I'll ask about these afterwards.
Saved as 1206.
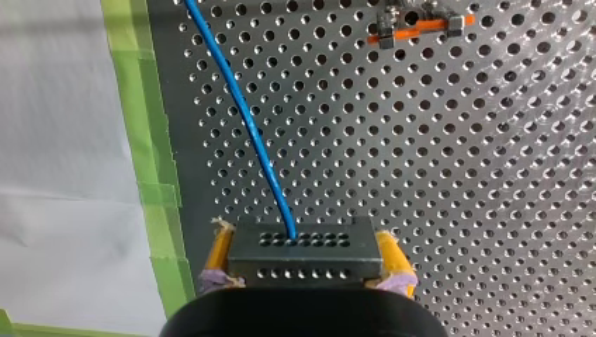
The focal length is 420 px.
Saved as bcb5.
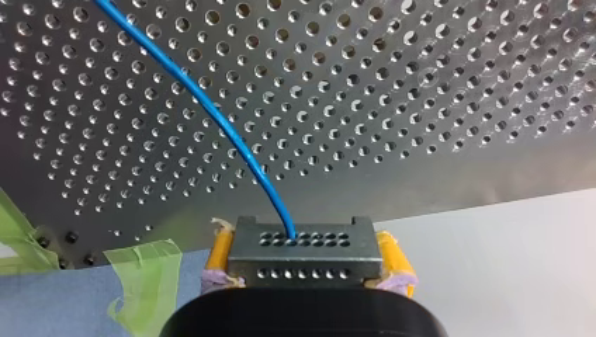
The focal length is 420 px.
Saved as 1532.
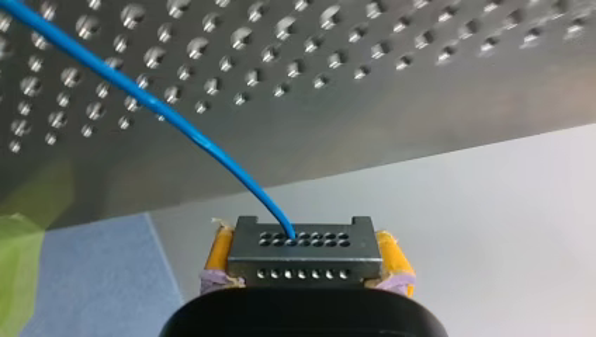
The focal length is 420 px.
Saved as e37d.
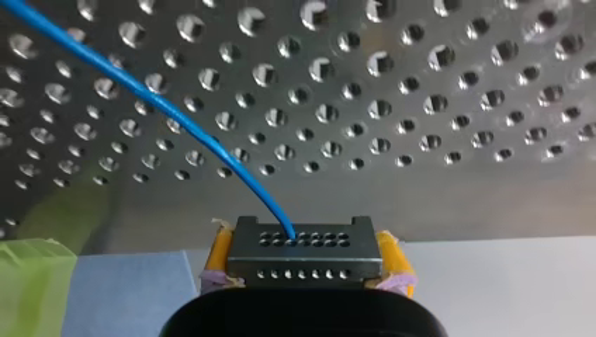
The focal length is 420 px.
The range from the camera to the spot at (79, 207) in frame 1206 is 45.6 centimeters.
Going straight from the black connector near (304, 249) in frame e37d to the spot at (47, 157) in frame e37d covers 14.0 centimeters.
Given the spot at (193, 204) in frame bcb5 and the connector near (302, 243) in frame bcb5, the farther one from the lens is the spot at (193, 204) in frame bcb5.
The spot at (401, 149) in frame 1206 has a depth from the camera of 36.1 centimeters.
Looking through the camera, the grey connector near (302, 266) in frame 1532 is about 11.1 centimeters away.
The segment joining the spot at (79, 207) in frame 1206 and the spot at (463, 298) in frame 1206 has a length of 40.7 centimeters.
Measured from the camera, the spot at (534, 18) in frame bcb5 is 26.6 centimeters away.
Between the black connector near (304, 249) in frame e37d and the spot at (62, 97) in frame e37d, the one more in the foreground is the black connector near (304, 249) in frame e37d.
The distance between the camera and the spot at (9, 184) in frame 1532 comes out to 23.7 centimeters.
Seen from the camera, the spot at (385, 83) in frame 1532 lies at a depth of 20.8 centimeters.
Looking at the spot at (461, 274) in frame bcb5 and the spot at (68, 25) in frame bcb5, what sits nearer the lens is the spot at (68, 25) in frame bcb5.
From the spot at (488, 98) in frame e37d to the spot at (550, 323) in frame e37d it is 23.5 centimeters.
